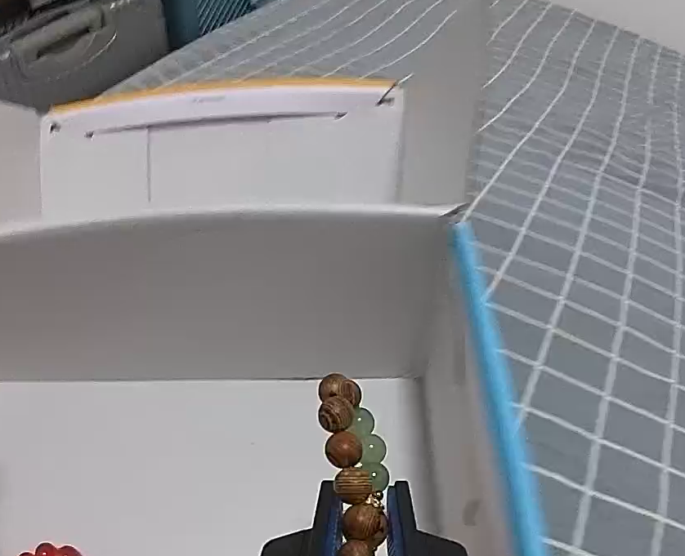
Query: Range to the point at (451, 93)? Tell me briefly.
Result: 9.8 in, roughly.
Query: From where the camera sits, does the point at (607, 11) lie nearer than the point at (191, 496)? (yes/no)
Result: No
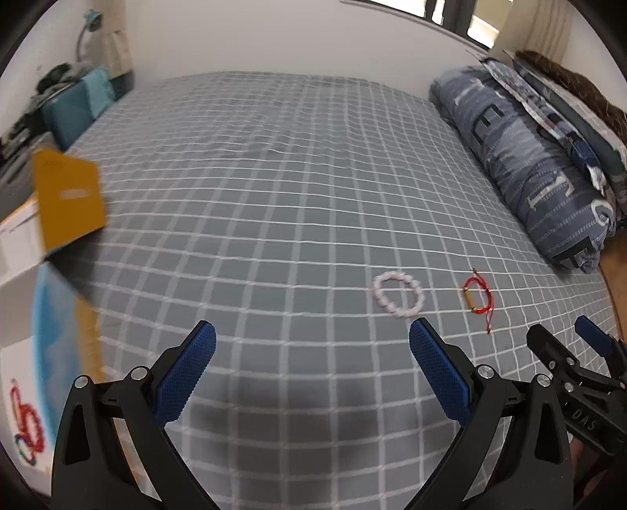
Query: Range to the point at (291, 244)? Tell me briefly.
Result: 13.3 in, roughly.
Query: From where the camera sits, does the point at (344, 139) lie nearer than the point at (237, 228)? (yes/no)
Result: No
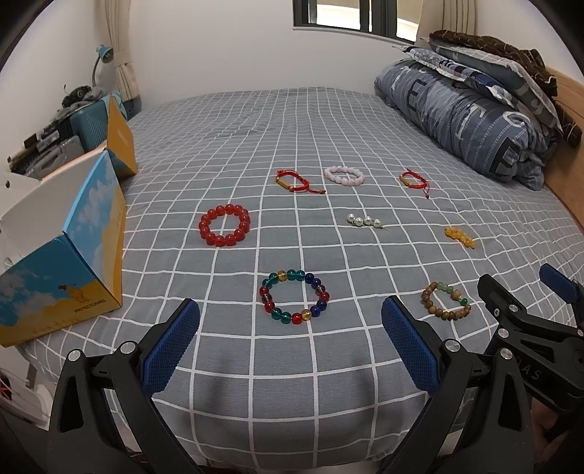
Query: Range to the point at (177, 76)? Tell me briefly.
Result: 36.3 in, roughly.
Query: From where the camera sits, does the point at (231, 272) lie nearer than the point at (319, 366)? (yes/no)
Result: No
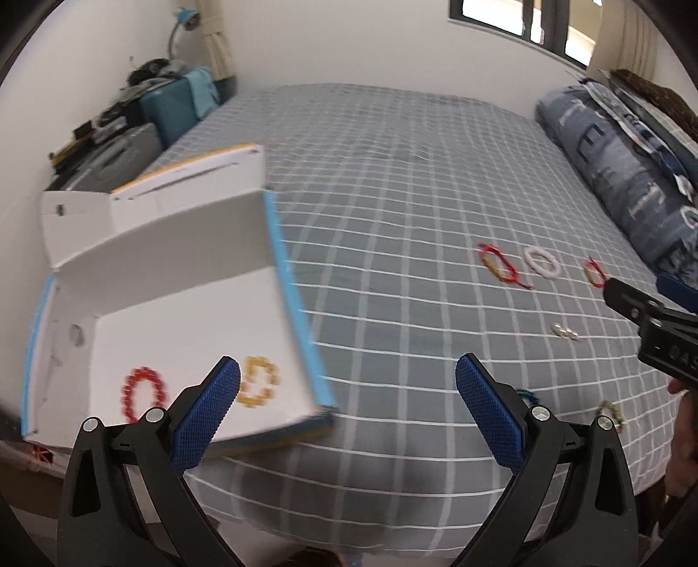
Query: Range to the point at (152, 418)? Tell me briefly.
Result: 2.4 in, roughly.
